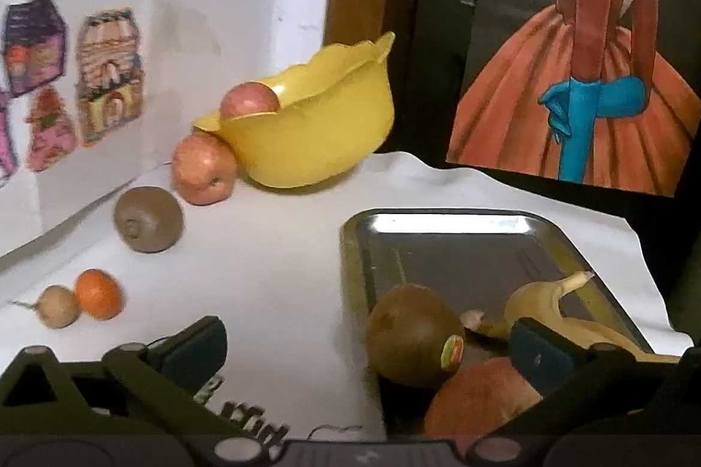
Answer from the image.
Operator: A vertical line starts at the photo's centre and slides sideways. To cross the red apple before reaching a side edge, which way should it slide, right or left?
Robot: Right
Operator: Panning which way, right or left, would carry the brown round fruit at (60, 307) out of view before it ever reaches the centre?
Robot: Right
Operator: From the camera's view, which side of the brown round fruit at (60, 307) should I push, right or left, to slide it toward the stickered kiwi?
Robot: Left
Operator: Where, right or left, would the red apple be in a left-right mirrored copy of the picture?
Robot: Left
